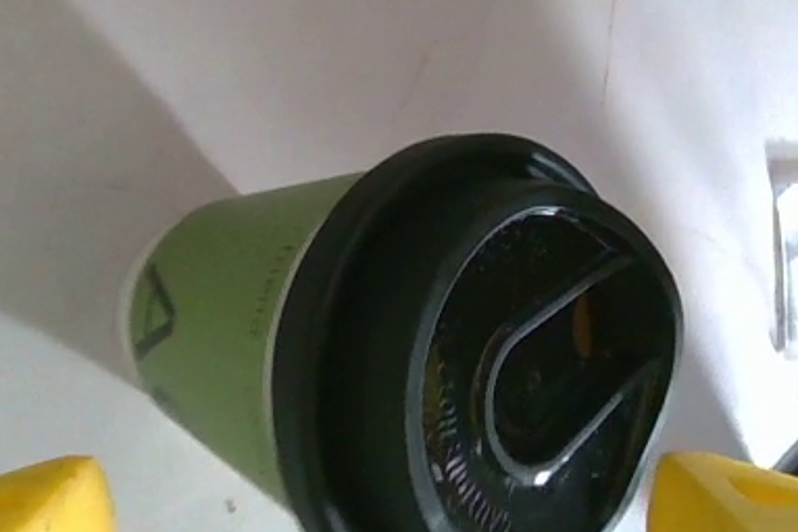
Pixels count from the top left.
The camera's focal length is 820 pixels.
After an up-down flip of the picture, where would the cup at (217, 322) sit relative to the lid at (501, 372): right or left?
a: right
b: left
b: left
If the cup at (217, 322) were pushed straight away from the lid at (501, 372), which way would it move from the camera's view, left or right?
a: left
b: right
a: left
